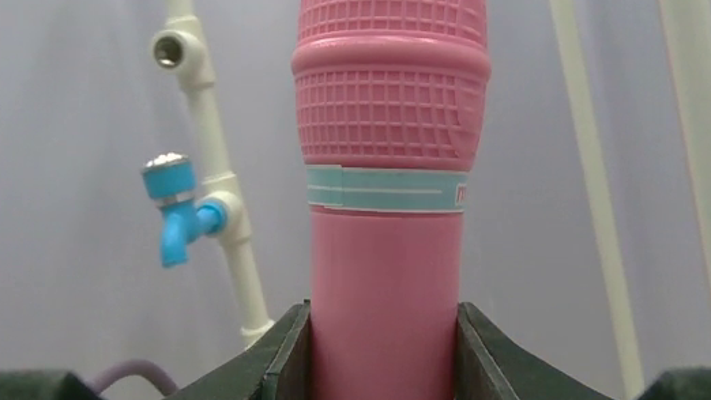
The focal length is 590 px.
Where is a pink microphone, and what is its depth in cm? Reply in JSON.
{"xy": [388, 64], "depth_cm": 11.6}
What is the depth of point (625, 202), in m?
0.71
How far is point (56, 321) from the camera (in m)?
0.53
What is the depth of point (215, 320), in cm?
62.9
